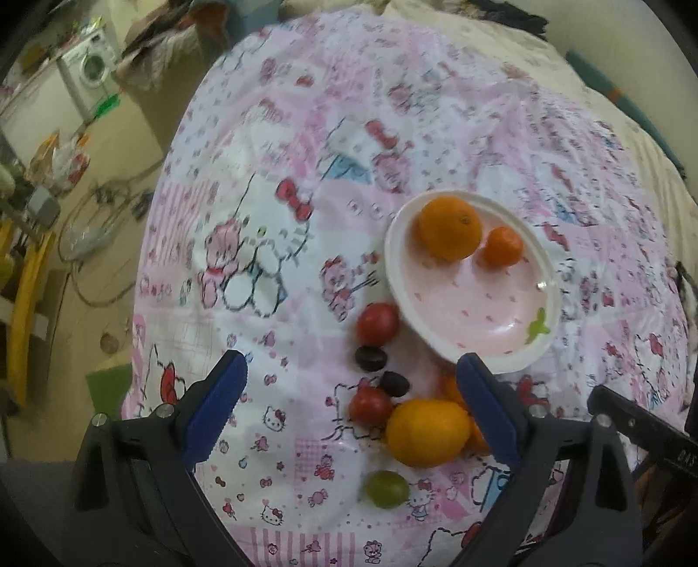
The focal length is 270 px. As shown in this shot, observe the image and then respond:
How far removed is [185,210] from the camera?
25.6 centimetres

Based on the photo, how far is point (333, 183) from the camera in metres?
0.258

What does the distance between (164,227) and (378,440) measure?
30.5 cm

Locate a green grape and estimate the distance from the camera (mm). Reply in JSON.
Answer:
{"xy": [386, 489], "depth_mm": 149}

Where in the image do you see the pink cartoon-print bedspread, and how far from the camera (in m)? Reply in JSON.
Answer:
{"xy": [271, 244], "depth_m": 0.217}

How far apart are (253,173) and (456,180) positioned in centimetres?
22.7

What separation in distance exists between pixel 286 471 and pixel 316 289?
0.147 meters

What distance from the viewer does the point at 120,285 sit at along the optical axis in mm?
689

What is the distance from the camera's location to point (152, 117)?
0.530m

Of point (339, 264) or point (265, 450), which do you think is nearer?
point (265, 450)

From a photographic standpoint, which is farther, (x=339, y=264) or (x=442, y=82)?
(x=442, y=82)

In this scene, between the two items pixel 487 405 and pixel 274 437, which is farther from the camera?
pixel 274 437

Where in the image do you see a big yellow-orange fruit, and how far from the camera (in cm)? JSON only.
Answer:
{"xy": [428, 432], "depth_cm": 14.8}

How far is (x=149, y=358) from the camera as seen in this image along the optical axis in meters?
0.203

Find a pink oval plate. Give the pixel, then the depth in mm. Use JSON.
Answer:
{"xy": [480, 305], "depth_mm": 240}

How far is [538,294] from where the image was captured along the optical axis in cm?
23.9

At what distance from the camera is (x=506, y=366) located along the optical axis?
7.45 inches

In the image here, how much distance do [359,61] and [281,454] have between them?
1.860 feet

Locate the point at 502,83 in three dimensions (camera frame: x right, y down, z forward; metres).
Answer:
(0.314, -0.406, 0.375)

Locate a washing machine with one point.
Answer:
(89, 70)

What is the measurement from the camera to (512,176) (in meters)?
0.313

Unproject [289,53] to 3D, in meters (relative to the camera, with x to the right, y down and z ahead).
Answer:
(-0.098, -0.364, 0.311)

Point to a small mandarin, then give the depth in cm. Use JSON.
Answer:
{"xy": [502, 247], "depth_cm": 24.0}
